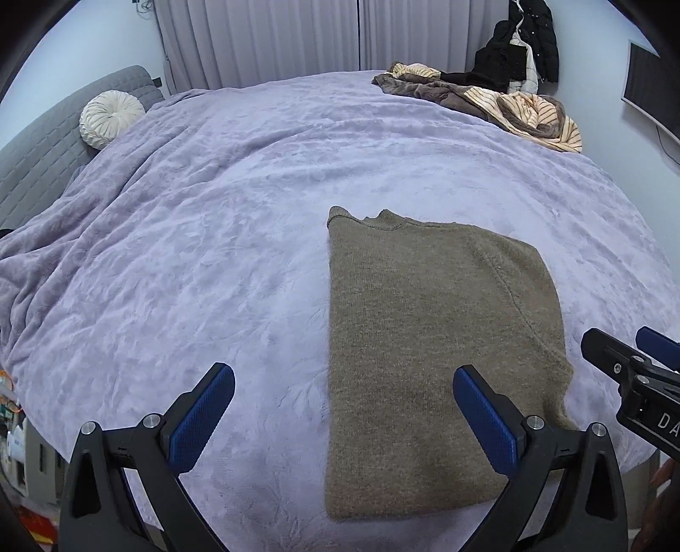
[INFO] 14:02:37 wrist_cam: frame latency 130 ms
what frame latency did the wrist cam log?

The wrist cam logged a frame latency of 130 ms.

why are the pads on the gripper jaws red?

They aren't red, the pads are dark blue.

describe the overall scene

A bedroom with a large bed under a pale lavender plush cover, and a folded brown knit garment lying near the front edge. A pile of clothes or blankets sits at the far right corner, with a cushion by the grey headboard and closed curtains behind. Black gripper jaws with blue pads show along the bottom and right.

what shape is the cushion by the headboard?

round, with radiating pleats

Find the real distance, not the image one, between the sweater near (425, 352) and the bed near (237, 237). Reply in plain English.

The real-world distance between the sweater near (425, 352) and the bed near (237, 237) is approximately 28.0 centimetres.

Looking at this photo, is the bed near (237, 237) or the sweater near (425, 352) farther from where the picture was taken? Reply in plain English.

Between the bed near (237, 237) and the sweater near (425, 352), the greater distance from the camera belongs to the bed.

